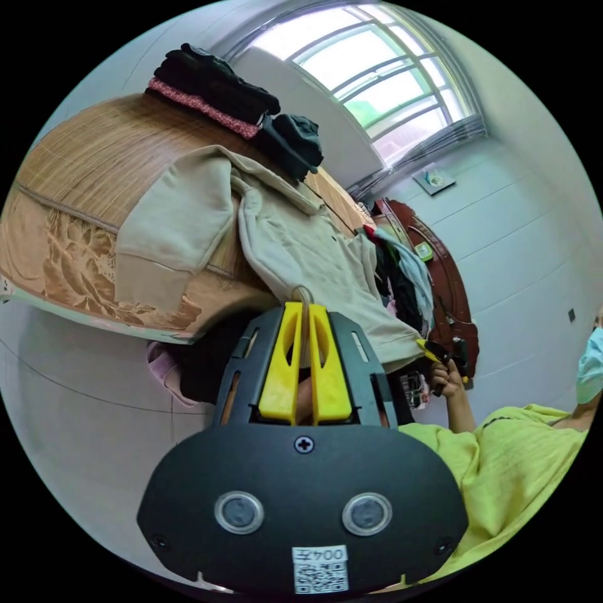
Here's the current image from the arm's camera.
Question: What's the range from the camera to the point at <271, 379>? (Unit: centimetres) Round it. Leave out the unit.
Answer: 7

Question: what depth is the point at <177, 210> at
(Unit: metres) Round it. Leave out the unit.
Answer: 0.24

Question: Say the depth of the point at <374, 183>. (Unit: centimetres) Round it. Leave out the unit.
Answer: 244

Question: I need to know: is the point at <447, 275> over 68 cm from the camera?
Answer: Yes.

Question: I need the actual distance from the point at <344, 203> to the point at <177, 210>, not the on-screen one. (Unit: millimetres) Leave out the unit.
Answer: 1596

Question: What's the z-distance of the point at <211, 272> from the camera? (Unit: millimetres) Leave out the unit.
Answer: 282

